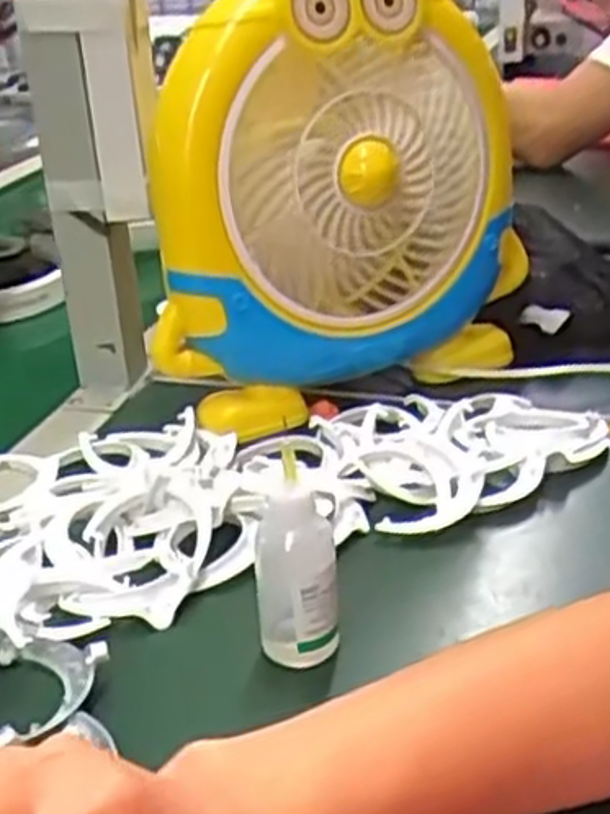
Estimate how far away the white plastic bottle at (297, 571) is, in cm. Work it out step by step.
Opposite edges: (288, 447), (301, 669)
Real span ≈ 9.7 cm
Span in pixels = √((301 - 288)² + (669 - 447)²) = 222 px
Focal length ≈ 1070 px
Depth = focal length · real span / span in pixels = 1070 · 9.7 / 222 = 46.8 cm
